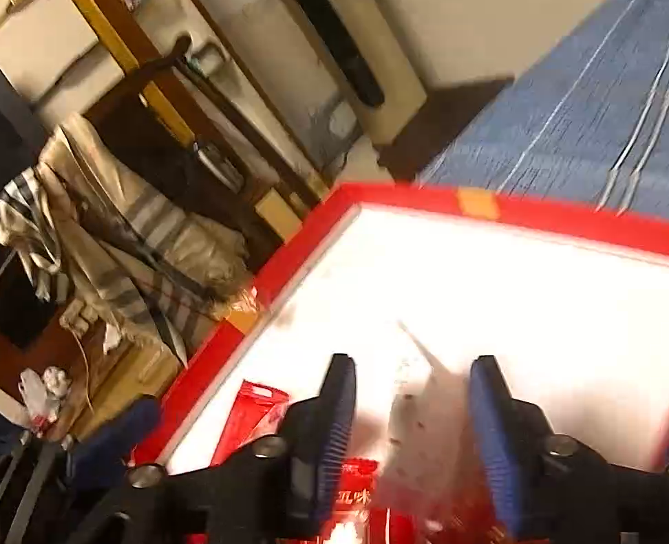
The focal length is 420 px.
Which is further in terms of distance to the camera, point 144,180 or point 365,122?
point 365,122

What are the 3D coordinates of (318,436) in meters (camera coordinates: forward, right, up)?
(0.085, -0.004, -0.035)

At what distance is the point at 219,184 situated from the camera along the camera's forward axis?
75.6cm

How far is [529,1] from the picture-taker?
1.212 m

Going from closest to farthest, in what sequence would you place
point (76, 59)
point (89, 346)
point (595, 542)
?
point (595, 542) → point (76, 59) → point (89, 346)

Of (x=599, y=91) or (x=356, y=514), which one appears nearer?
(x=356, y=514)

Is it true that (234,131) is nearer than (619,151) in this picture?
No

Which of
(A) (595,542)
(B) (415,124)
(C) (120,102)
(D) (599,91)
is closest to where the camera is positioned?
(A) (595,542)

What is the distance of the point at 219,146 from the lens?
1821 millimetres

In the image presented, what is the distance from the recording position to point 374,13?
1629 mm

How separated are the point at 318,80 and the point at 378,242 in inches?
76.79

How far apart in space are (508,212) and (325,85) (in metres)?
2.031

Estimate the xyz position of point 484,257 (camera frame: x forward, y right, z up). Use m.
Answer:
(0.224, 0.083, 0.008)

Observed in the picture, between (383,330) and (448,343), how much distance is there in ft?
0.143

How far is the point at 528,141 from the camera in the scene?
27.9 centimetres

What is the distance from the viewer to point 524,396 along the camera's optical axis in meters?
0.163

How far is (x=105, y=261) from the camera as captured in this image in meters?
0.574

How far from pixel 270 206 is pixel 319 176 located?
1.198 feet

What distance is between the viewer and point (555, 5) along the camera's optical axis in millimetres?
1139

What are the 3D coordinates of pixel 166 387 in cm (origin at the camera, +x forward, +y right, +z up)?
(158.9, -69.3, -46.3)

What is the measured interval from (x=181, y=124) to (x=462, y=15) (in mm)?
1295

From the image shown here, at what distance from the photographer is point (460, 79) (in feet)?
6.033

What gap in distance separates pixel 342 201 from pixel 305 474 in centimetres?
26.2
